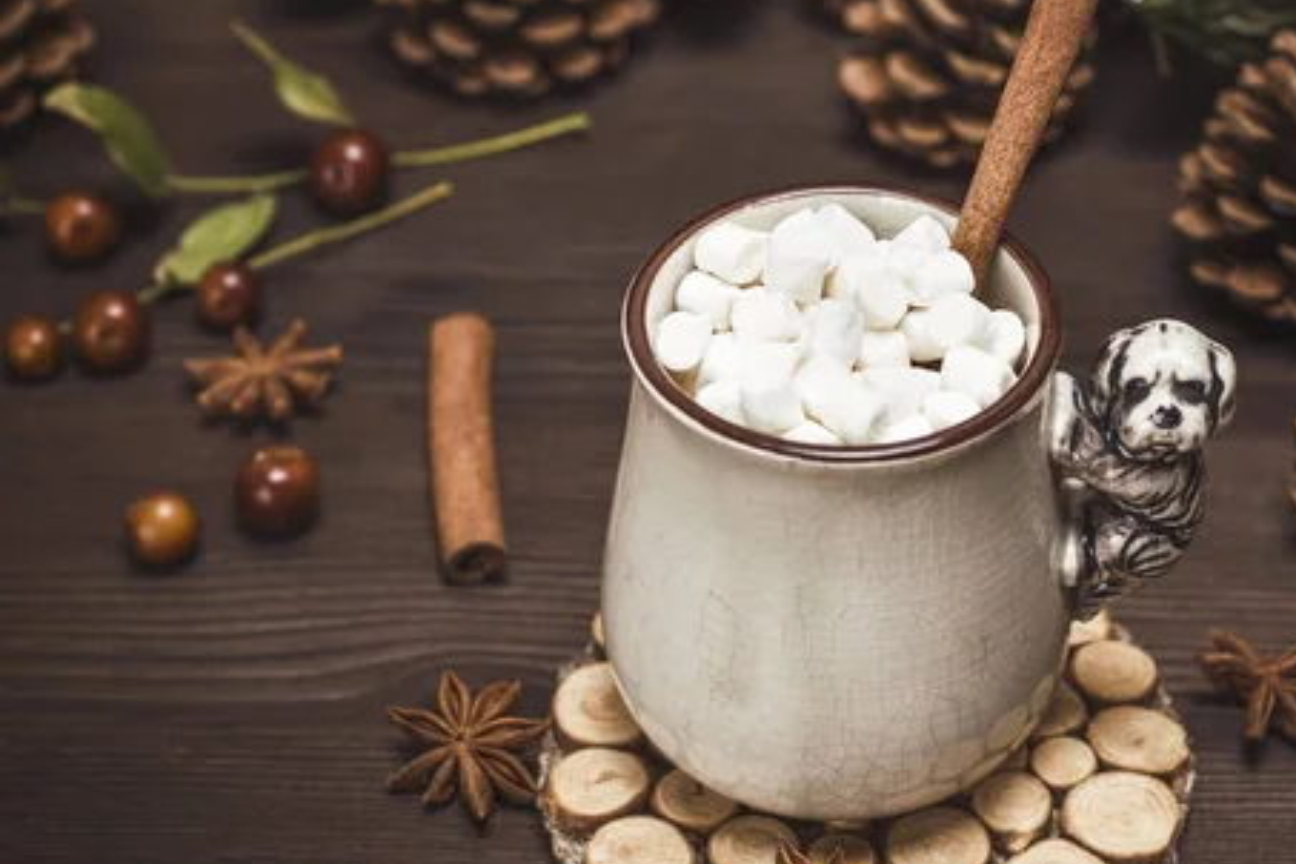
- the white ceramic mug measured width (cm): 11
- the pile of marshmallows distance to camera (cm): 59
